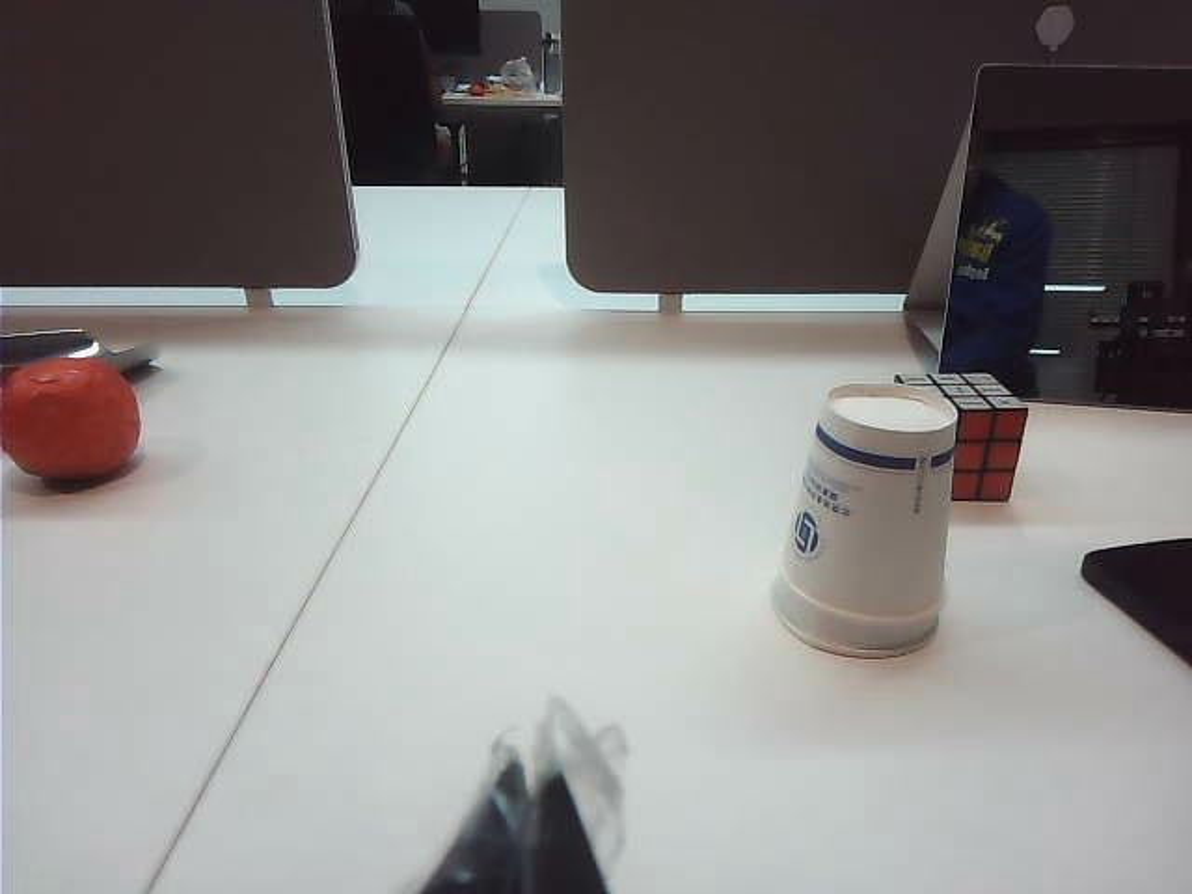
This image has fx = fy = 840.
**Question:** What would you say the width of the cup @ column 865, row 518 is (m)?
**Answer:** From the image, the width of the cup @ column 865, row 518 is estimated at 0.061m.

**Question:** Compute the real length of the cup @ column 865, row 518. In m, please.
**Answer:** The true length of the cup @ column 865, row 518, not its pixel size, is 0.120m.

**Question:** So how far away from us is the orange ball @ column 69, row 416 in this picture (m)?
**Answer:** Seen from the camera, the orange ball @ column 69, row 416 lies at a depth of 0.466m.

**Question:** Give the 3D distance separating the orange ball @ column 69, row 416 and the cup @ column 865, row 518. In m, please.
**Answer:** The Euclidean distance from the orange ball @ column 69, row 416 to the cup @ column 865, row 518 measures 0.421m.

